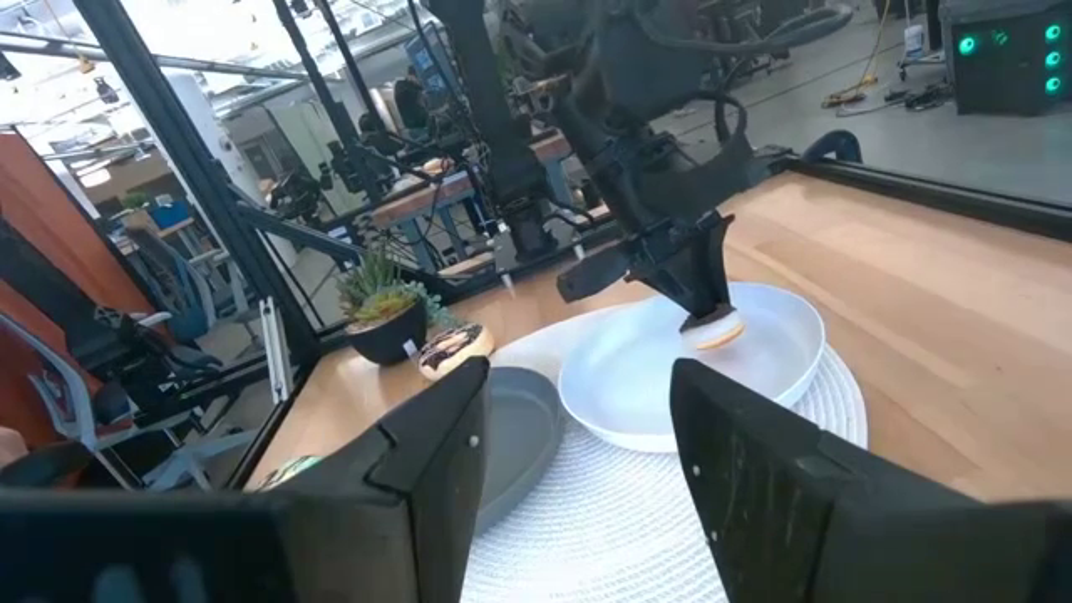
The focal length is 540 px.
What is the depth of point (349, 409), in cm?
58.9
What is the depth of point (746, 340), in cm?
41.4
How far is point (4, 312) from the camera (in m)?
1.835
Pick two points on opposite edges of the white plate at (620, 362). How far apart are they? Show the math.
Physical size ~ 18.9 cm
Edge pixels: (564, 408), (819, 320)
Size in the image = sqrt((819 - 564)**2 + (408 - 320)**2) = 270 px
